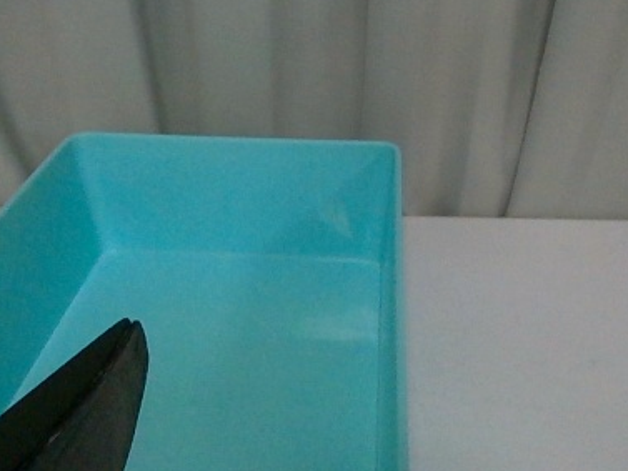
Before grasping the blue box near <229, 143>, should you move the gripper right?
no
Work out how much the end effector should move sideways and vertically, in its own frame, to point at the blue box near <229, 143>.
89 mm to the left, 141 mm down
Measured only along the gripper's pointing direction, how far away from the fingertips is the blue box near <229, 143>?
344 mm
